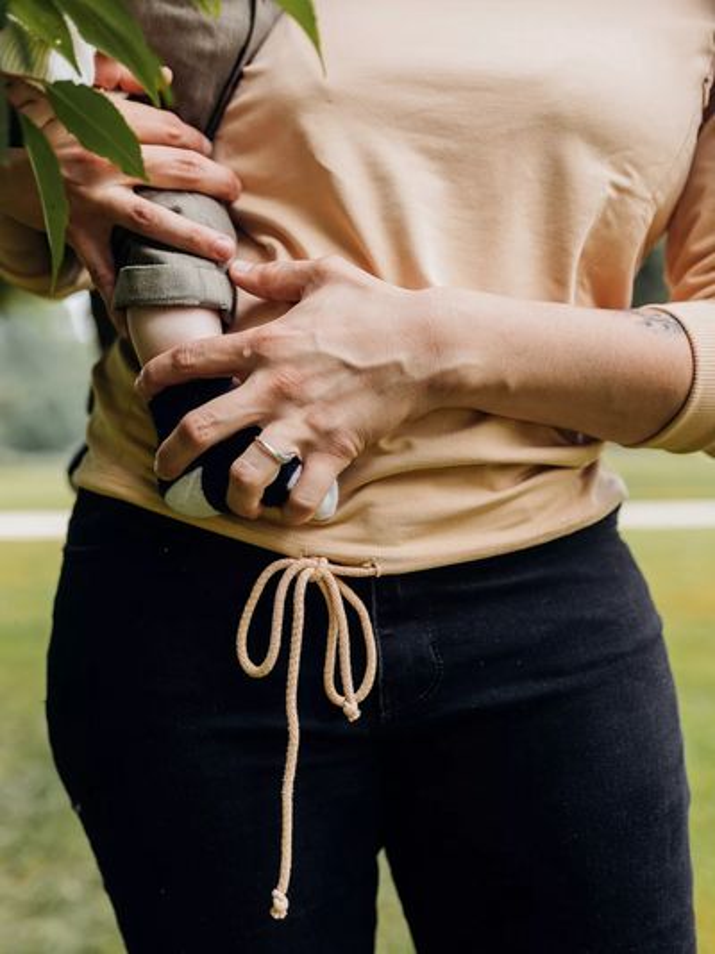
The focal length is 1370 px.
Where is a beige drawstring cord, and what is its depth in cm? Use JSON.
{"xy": [294, 665], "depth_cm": 73.7}
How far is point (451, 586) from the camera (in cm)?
75.9
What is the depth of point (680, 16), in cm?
78.5
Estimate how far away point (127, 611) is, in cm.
76.8
